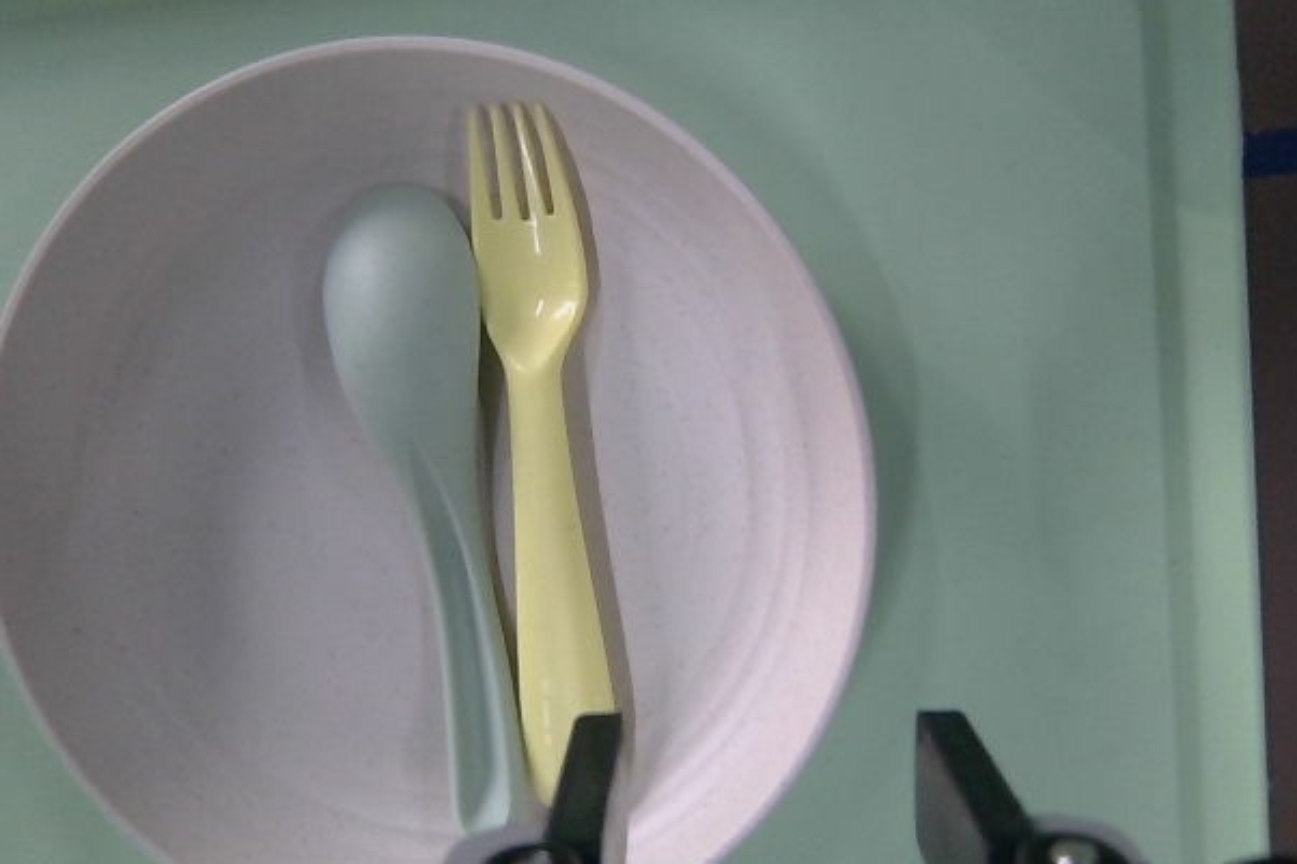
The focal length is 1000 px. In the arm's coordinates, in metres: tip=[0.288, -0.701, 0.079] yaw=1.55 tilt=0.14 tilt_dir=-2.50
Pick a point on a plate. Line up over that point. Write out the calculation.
Plate: at (218, 610)
Spot straight below the gripper: (774, 676)
Gap right in the image ≈ -0.134 m
Gap up in the image ≈ 0.013 m
Image right, in the arm's axes = (cos(yaw), sin(yaw)) = (cos(1.55), sin(1.55)) = (0.021, 1.000)
Image up, in the arm's axes = (-sin(yaw), cos(yaw)) = (-1.000, 0.021)
Move = gap right × image right + gap up × image up = -0.134 × (0.021, 1.000) + 0.013 × (-1.000, 0.021) = (-0.016, -0.134) m
Goal = tip + move = (0.288, -0.701) + (-0.016, -0.134) = (0.272, -0.835) m
Length of the move = √((-0.016)² + (-0.134)²) = 0.135 m
Lined up before moving (within 0.02 m)? 0.135 ≥ 0.02, so no
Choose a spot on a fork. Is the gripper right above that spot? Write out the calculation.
Fork: at (524, 218)
Spot straight below the gripper: (774, 676)
Gap right in the image ≈ -0.053 m
Gap up in the image ≈ 0.102 m
Image right, in the arm's axes = (cos(yaw), sin(yaw)) = (cos(1.55), sin(1.55)) = (0.021, 1.000)
Image up, in the arm's axes = (-sin(yaw), cos(yaw)) = (-1.000, 0.021)
Move = gap right × image right + gap up × image up = -0.053 × (0.021, 1.000) + 0.102 × (-1.000, 0.021) = (-0.103, -0.051) m
Goal = tip + move = (0.288, -0.701) + (-0.103, -0.051) = (0.185, -0.752) m
Length of the move = √((-0.103)² + (-0.051)²) = 0.115 m
Lined up (within 0.02 m)? 0.115 ≥ 0.02, so no
